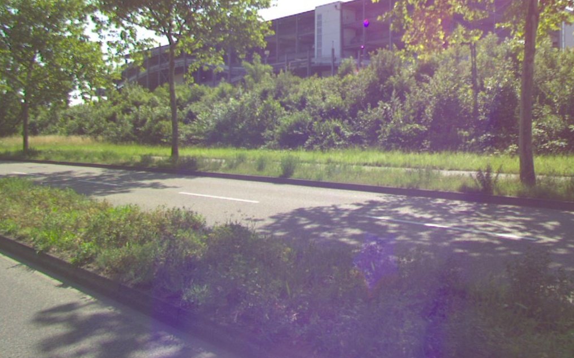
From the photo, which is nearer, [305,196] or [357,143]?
[305,196]

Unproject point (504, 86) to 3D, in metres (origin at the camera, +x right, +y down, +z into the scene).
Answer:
(10.49, -4.30, 26.03)

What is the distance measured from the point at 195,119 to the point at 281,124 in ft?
51.1

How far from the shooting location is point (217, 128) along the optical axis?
4229 centimetres

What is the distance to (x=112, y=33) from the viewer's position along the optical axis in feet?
83.4

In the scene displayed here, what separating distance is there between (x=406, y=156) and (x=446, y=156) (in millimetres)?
1953

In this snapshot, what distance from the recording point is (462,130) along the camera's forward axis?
84.7 ft

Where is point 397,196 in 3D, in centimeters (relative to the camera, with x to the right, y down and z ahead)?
(247, 39, 1244)

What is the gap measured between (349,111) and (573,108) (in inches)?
583

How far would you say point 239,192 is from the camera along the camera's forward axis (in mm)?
13744

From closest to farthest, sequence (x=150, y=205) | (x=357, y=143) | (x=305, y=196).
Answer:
(x=150, y=205)
(x=305, y=196)
(x=357, y=143)

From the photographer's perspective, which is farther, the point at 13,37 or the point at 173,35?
the point at 13,37

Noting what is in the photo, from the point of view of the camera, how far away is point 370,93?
35249mm

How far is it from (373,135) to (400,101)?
3.89 metres

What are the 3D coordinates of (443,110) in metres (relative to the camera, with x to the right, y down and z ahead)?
(8.07, -3.39, 28.13)

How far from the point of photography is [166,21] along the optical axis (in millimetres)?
22037

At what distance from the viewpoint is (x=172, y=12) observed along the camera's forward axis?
78.1 feet

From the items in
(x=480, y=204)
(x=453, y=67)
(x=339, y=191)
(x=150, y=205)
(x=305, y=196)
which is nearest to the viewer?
(x=480, y=204)

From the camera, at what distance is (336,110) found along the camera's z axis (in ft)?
116

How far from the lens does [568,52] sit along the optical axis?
3004 centimetres

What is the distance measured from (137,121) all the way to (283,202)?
46956 mm

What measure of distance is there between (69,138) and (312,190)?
58110 millimetres

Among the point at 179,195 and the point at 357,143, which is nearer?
the point at 179,195
